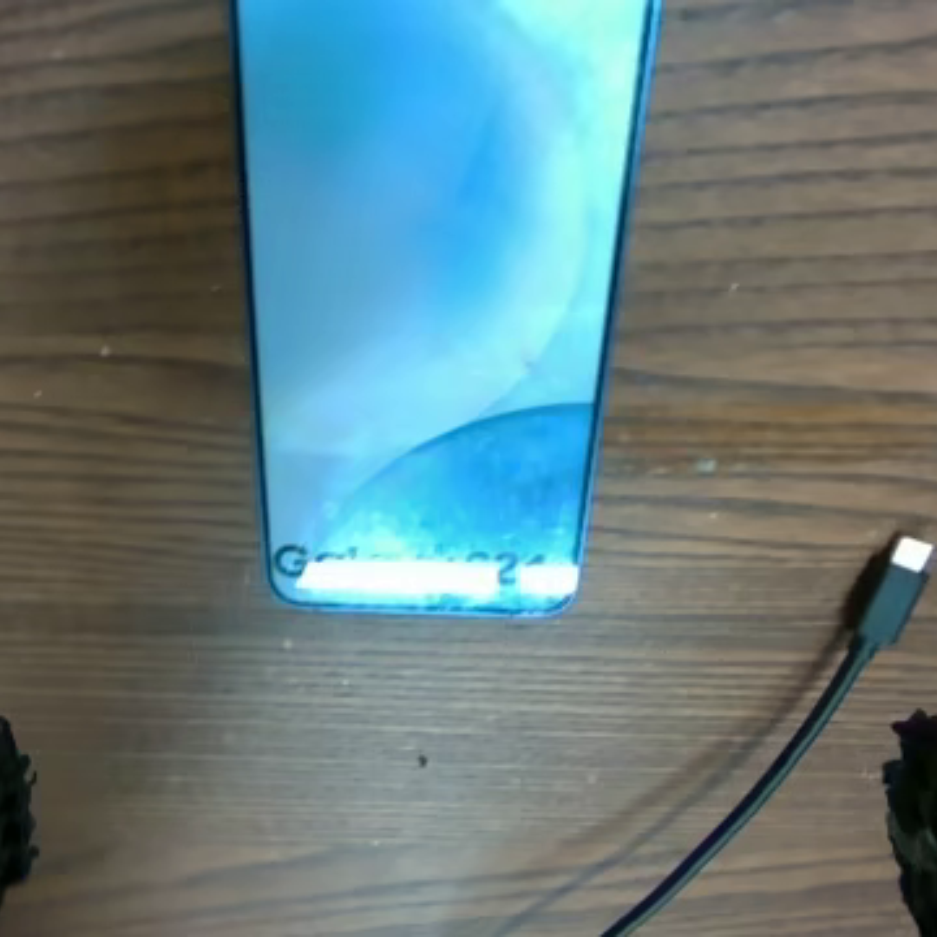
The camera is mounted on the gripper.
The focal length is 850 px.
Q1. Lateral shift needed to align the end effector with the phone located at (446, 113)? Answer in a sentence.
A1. Taken left-right from the claw, the phone located at (446, 113) is located 0.2 cm to the right.

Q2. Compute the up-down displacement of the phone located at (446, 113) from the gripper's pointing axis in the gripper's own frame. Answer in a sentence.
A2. The gripper-frame vertical offset from the gripper line to the phone located at (446, 113) comes out to 6.3 cm up.

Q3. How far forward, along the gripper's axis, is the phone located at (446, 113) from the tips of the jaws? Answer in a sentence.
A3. The gripper's remaining advance to be level with the phone located at (446, 113) is 9.6 cm.

